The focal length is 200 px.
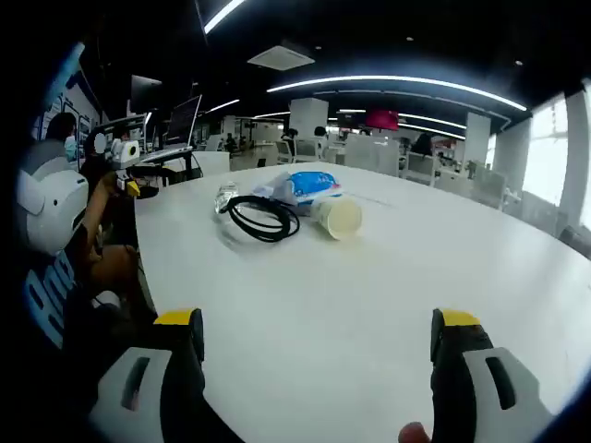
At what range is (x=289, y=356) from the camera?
146mm

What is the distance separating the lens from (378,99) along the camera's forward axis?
4464 mm

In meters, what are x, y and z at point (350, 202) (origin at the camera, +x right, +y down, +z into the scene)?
(0.060, -0.037, 0.330)

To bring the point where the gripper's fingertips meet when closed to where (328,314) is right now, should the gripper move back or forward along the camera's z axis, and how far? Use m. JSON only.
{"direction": "forward", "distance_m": 0.069}

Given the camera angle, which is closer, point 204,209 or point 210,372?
point 210,372

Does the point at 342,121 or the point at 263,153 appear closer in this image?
the point at 342,121

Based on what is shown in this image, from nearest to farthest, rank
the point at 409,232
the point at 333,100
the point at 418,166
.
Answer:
the point at 409,232 → the point at 418,166 → the point at 333,100

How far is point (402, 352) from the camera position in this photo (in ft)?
0.488

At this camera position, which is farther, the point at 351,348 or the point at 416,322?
the point at 416,322

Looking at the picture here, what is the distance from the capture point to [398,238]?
36.7cm

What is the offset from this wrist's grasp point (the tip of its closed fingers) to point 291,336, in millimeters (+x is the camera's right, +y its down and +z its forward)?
(-34, 53, 39)

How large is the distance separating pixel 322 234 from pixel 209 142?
3.072m

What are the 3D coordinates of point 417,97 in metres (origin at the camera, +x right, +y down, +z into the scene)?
(2.658, -3.288, 3.780)

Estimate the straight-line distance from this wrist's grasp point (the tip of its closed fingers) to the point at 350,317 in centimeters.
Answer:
8.3

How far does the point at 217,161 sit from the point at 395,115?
9.832 ft

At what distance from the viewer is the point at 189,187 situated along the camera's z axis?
615 mm

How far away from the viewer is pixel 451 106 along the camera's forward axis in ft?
12.151

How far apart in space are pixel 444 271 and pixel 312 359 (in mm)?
254

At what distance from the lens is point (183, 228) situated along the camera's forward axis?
1.112 feet

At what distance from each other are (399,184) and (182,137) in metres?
1.077

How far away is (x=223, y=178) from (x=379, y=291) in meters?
0.748

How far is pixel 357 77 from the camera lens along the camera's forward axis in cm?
324.2

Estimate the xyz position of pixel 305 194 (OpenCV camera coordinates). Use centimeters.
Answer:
(-2.0, -6.3, 41.0)

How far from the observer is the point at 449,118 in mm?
4076

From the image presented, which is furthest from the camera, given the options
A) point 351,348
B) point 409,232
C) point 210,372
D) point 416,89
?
point 416,89

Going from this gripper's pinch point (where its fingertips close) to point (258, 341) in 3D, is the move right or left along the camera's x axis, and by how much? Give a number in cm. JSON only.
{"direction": "left", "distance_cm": 6.5}

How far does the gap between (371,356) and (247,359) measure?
0.373ft
